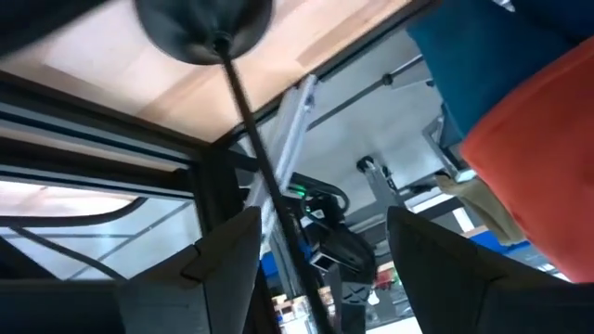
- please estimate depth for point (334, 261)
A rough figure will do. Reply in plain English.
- I'd estimate 424 mm.
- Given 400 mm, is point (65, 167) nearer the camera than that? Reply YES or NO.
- YES
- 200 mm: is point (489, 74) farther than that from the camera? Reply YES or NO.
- YES
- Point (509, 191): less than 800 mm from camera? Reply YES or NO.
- YES
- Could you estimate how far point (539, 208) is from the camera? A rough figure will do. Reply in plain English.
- I'd say 405 mm.
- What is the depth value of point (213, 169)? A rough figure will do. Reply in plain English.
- Estimated at 251 mm.
